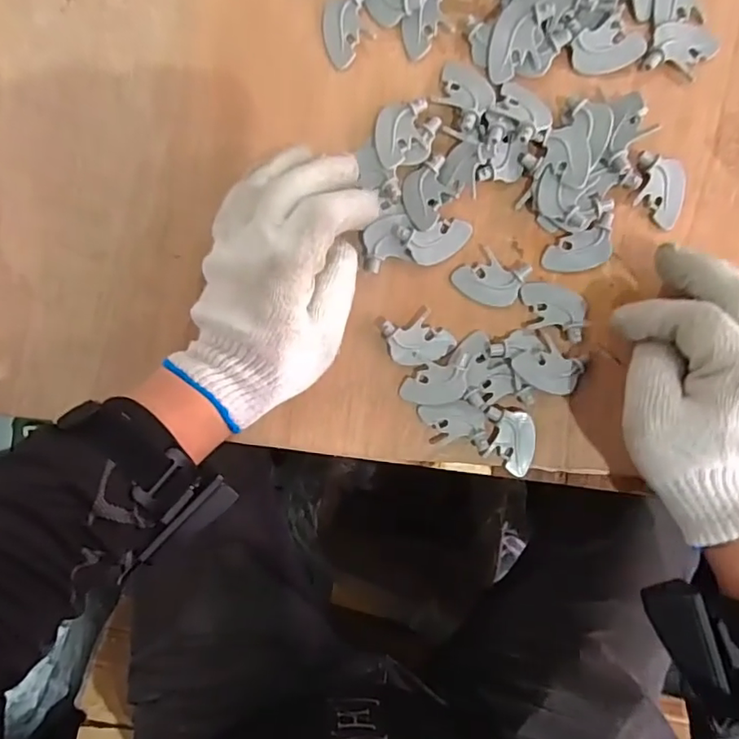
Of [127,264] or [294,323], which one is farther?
[127,264]

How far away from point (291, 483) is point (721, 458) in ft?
1.51

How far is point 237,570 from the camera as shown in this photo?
0.46 metres

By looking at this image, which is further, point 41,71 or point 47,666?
point 47,666

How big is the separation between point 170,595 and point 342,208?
0.33 meters

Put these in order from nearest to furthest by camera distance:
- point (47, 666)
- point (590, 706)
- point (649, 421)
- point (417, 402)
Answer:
point (649, 421) < point (417, 402) < point (590, 706) < point (47, 666)

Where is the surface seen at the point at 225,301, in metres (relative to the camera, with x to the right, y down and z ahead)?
(-0.083, -0.038, 0.325)

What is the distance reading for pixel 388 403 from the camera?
0.38 m

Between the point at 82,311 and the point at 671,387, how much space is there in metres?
0.38

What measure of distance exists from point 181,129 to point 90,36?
9.3cm

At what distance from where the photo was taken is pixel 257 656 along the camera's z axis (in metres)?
0.45

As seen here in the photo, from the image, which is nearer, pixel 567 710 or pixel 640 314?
pixel 640 314

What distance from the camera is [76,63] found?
405 mm

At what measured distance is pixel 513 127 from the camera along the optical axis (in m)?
0.37

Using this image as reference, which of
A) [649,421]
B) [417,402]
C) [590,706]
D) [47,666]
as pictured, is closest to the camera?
[649,421]

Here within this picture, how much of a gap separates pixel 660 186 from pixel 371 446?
0.25m

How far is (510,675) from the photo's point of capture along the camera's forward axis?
1.561 feet

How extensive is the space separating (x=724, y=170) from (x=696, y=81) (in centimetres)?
6.0

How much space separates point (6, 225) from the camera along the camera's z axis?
399 mm

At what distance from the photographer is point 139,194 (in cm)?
39.2

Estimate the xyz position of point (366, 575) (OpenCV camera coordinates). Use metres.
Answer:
(-0.006, 0.375, 0.979)

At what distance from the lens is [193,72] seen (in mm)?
400

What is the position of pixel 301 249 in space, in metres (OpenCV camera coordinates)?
(-0.037, -0.065, 0.314)
